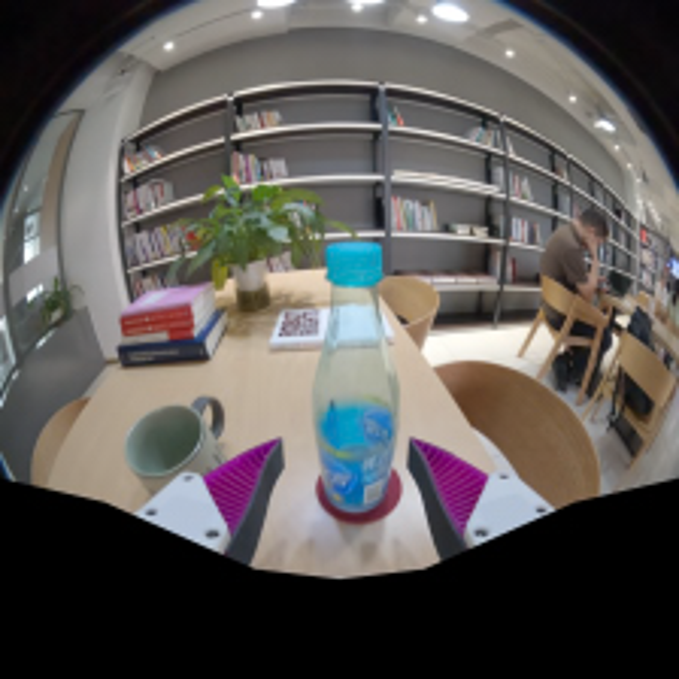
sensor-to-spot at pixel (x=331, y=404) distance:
0.161 metres
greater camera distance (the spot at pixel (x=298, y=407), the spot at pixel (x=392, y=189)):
the spot at pixel (x=392, y=189)
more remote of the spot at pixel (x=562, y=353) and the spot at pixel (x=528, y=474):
the spot at pixel (x=562, y=353)
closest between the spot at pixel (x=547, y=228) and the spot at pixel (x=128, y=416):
the spot at pixel (x=128, y=416)
